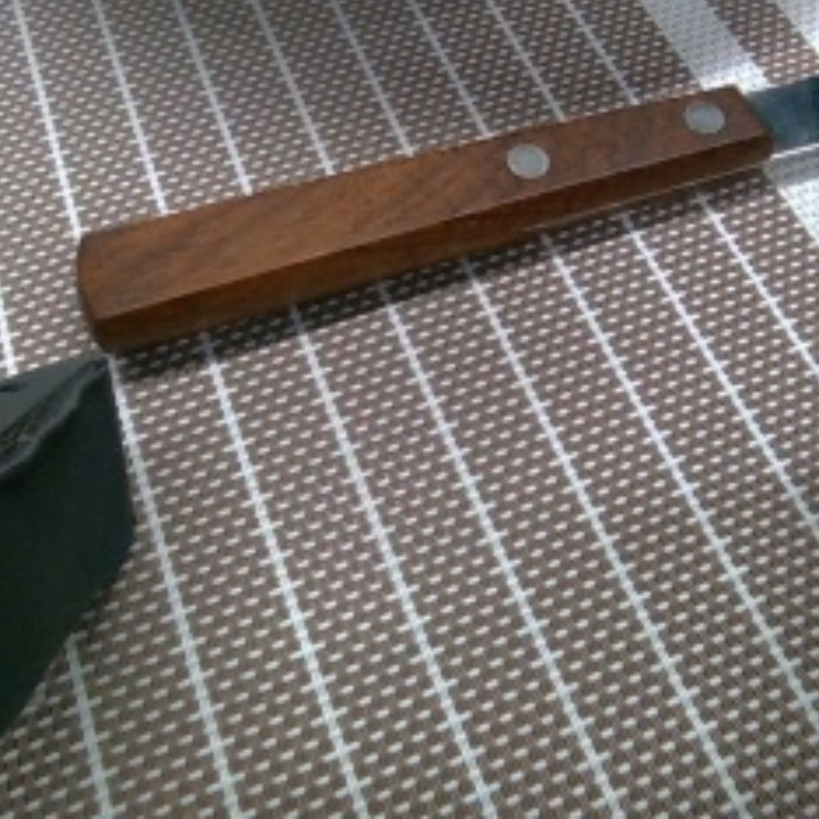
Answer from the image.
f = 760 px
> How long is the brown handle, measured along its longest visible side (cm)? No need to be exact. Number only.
10
